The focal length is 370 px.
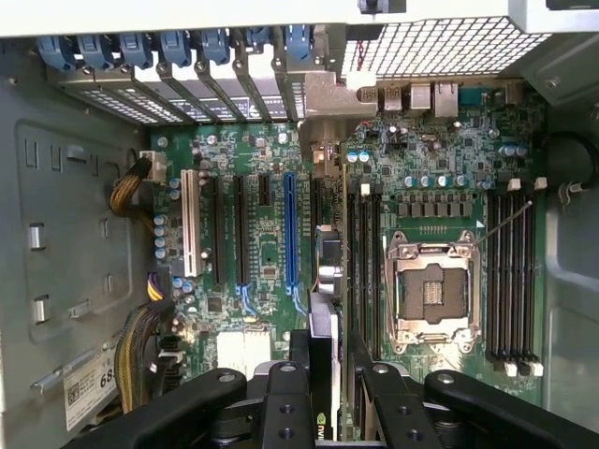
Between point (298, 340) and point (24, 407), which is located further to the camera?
point (24, 407)

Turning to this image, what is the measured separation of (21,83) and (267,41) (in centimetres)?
12.2

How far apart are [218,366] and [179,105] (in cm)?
20.8

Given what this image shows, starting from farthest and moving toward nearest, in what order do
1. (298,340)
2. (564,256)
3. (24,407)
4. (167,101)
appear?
(564,256)
(167,101)
(24,407)
(298,340)

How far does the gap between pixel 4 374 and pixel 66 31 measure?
0.157 m

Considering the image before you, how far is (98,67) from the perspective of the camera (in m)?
0.187

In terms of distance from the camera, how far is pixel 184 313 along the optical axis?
0.311m

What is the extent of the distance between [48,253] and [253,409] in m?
0.160

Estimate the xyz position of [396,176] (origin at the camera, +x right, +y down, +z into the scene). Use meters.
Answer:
(0.078, -0.042, 0.298)

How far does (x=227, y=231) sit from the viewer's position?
304mm

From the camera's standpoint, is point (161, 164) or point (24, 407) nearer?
point (24, 407)

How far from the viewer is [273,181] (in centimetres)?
30.1

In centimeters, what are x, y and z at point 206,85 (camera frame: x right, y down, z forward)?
(-5.4, -8.2, 21.2)

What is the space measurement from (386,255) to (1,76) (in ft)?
0.860

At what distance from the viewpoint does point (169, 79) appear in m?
0.197

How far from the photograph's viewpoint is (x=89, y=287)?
232 millimetres

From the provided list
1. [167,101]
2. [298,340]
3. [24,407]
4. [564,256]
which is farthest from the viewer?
[564,256]

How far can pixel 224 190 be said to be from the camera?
0.303 m

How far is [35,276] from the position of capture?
188 mm

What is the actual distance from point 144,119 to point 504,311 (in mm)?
322

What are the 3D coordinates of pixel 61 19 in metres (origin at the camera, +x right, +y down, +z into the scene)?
(-0.099, -0.086, 0.151)

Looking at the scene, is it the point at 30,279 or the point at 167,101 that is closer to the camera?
the point at 30,279

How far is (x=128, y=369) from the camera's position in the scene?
233 mm
